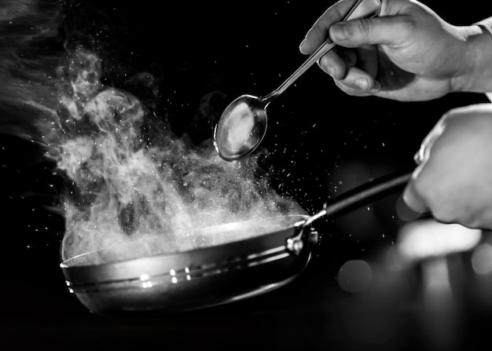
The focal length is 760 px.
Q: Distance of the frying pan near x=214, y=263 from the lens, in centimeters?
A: Its depth is about 62.3 cm.
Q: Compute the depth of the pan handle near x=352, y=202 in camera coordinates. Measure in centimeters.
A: Roughly 63.0 cm from the viewpoint.
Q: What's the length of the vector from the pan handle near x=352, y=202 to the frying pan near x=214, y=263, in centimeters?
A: Estimated: 12.5 cm.
